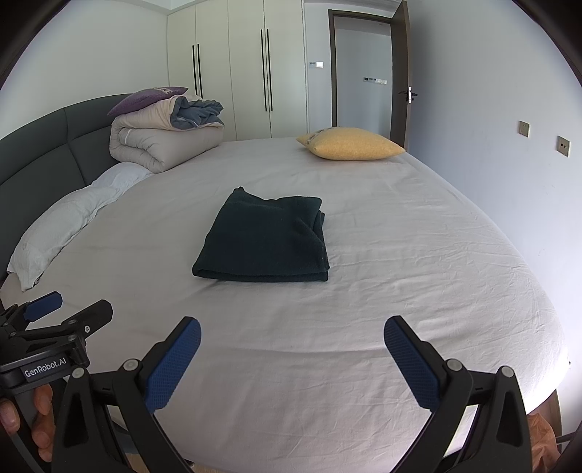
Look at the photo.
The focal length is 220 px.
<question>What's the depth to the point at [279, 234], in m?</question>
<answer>0.442 meters.</answer>
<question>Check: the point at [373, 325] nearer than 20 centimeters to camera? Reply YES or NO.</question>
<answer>NO.</answer>
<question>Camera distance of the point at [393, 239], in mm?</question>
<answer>472 millimeters.</answer>
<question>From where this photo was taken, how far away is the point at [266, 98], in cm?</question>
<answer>185.0 centimeters.</answer>
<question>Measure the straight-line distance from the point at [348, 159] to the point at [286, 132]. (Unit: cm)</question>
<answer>153.3 centimeters.</answer>
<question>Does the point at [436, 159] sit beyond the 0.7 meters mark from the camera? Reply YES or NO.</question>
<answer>YES.</answer>
